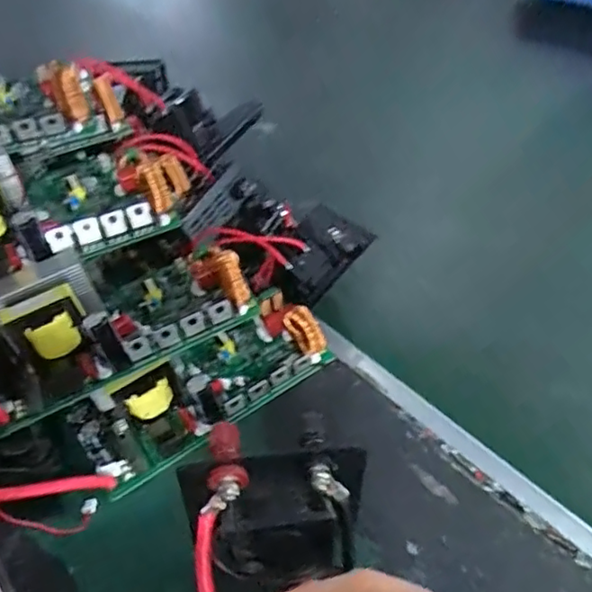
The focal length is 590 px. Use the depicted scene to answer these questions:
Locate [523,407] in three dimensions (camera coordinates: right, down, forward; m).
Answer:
(0.525, 0.257, 1.362)

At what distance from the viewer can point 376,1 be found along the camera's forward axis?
1609mm

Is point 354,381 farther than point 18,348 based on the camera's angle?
Yes

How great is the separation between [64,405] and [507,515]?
0.959ft

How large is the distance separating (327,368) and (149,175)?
198 mm

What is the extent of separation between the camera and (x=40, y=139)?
452mm

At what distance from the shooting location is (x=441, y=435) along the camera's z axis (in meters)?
0.41

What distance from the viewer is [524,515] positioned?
1.211ft

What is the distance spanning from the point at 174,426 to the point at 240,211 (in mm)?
200

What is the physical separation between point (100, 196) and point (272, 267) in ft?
0.49

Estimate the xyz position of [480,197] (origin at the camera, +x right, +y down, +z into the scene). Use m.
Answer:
(0.375, -0.200, 1.194)

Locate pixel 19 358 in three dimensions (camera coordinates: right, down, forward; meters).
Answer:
(-0.184, 0.042, 0.393)

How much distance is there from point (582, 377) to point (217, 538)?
1.28 metres

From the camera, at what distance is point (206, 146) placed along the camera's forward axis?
548 mm

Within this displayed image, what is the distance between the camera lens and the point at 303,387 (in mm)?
447

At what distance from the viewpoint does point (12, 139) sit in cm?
44.2

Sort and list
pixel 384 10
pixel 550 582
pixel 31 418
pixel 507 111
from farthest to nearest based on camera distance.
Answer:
pixel 384 10 > pixel 507 111 > pixel 31 418 > pixel 550 582

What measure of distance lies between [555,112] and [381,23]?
2.517ft

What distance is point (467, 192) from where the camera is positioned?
1.21 m

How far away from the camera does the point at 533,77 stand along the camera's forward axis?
1.03 meters

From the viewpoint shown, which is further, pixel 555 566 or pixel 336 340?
pixel 336 340

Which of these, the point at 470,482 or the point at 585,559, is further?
the point at 470,482

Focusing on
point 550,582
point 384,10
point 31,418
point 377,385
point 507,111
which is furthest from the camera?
point 384,10
